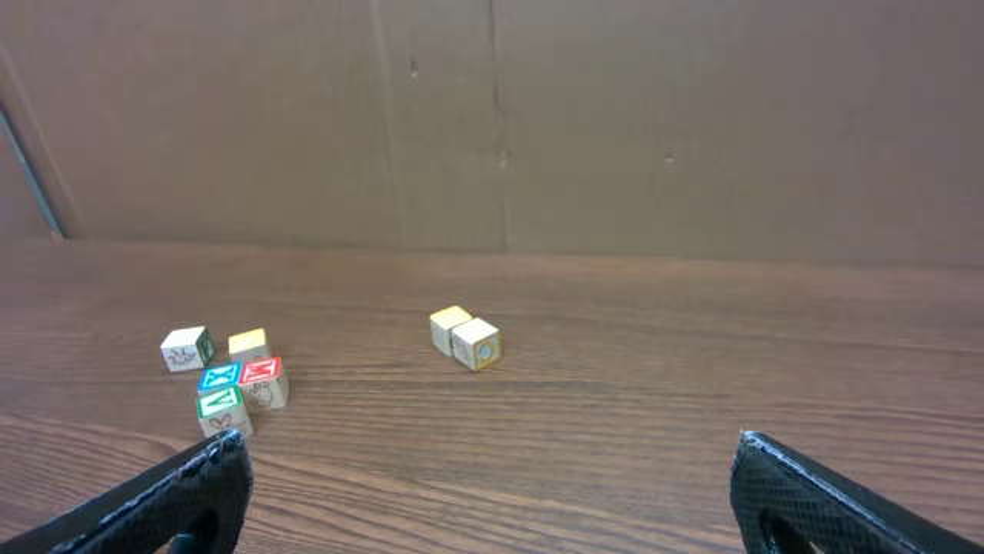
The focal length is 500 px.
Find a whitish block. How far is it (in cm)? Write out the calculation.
Location: (477, 340)
Endpoints: (476, 319), (476, 370)
Apparent size = 370 - 319 = 51 px
Actual size ~ 4.4 cm
Distance from the camera = focal length * actual size / apparent size = 500 * 4.4 / 51 = 43.1 cm
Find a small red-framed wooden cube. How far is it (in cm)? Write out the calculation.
Location: (265, 387)
Endpoints: (258, 361), (268, 409)
Apparent size = sqrt((268 - 258)**2 + (409 - 361)**2) = 49 px
Actual size ~ 3.9 cm
Distance from the camera = focal length * actual size / apparent size = 500 * 3.9 / 49 = 39.8 cm
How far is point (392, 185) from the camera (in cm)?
66.7
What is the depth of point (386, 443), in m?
0.36
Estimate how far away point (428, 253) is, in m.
0.68
